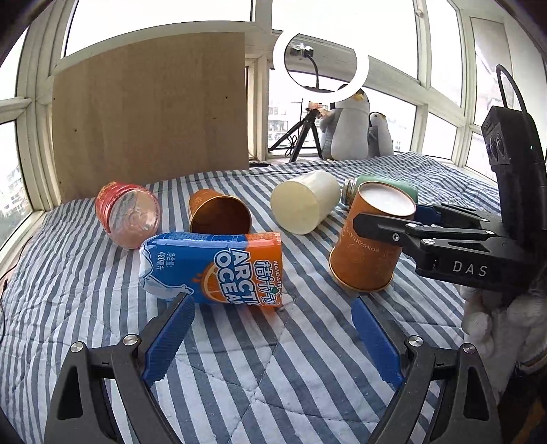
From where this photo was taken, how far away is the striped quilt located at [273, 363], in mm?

138 millimetres

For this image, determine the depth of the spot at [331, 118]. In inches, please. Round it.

26 inches

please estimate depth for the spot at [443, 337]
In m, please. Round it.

0.14 metres

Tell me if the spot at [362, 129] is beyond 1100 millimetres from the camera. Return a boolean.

false

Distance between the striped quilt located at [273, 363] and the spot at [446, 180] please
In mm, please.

747 millimetres

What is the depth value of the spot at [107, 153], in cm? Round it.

40 centimetres

